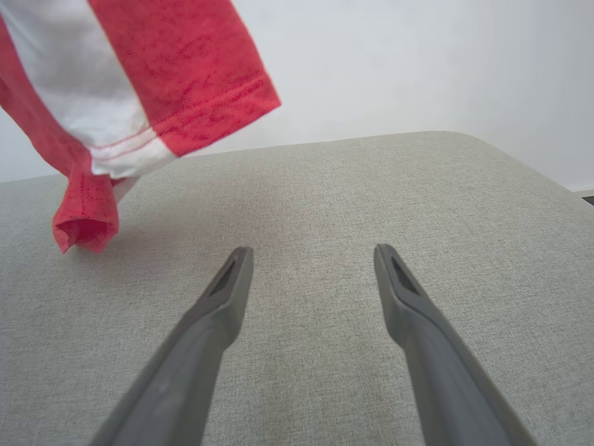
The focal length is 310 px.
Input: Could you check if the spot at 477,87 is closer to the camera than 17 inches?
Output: No
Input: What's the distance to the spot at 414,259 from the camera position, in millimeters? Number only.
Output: 229
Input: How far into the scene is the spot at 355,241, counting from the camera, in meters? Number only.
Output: 0.254
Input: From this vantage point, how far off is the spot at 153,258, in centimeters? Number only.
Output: 26.4
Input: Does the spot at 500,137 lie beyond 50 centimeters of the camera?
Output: Yes
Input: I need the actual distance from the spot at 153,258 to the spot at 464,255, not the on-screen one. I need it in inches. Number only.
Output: 10.3
